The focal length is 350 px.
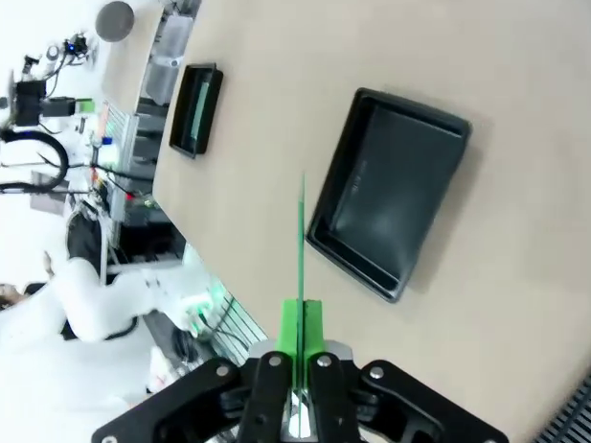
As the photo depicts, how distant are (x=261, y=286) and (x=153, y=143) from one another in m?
1.848

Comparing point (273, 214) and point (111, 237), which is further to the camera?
point (111, 237)

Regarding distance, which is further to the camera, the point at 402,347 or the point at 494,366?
the point at 402,347

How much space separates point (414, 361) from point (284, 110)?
0.378m

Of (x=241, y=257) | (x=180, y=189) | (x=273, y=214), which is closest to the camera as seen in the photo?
(x=273, y=214)

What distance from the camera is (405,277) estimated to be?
0.314 metres

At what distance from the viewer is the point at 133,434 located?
0.224ft

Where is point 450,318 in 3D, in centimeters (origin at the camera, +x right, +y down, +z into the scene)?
(15.4, 9.6, 30.6)

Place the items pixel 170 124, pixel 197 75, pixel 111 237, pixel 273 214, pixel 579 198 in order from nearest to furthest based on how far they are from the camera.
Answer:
pixel 579 198 < pixel 273 214 < pixel 197 75 < pixel 170 124 < pixel 111 237

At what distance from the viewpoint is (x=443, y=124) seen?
30.3 cm

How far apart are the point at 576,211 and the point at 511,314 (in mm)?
110

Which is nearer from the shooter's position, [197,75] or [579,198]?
[579,198]

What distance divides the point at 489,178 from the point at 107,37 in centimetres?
201.2

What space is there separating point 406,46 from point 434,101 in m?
0.078

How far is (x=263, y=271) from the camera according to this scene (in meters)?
0.521

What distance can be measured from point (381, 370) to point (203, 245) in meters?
0.602

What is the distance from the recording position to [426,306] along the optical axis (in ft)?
1.073

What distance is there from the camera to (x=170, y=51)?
1657 mm

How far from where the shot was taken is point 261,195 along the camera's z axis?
52.6cm

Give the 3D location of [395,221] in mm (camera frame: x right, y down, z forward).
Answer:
(107, 0, 356)

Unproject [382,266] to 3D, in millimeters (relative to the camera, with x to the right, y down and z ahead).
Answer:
(96, 49, 367)

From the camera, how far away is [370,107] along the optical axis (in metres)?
0.367

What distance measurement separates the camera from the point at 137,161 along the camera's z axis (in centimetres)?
175.5
